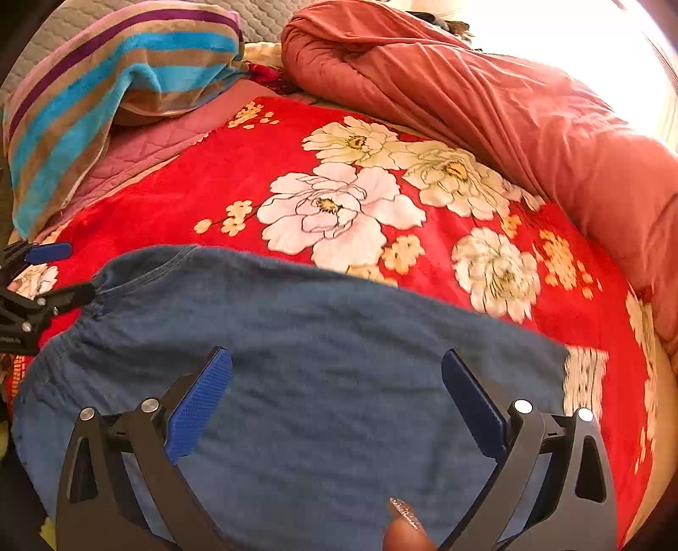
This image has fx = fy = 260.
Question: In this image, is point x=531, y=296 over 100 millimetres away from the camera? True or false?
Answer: true

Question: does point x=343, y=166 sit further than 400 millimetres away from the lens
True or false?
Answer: false

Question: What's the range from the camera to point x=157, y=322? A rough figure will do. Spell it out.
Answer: one hundred forty-two millimetres

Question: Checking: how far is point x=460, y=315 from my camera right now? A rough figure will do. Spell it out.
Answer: one hundred eighty millimetres

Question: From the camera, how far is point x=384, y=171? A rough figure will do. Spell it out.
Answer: two hundred ninety-two millimetres

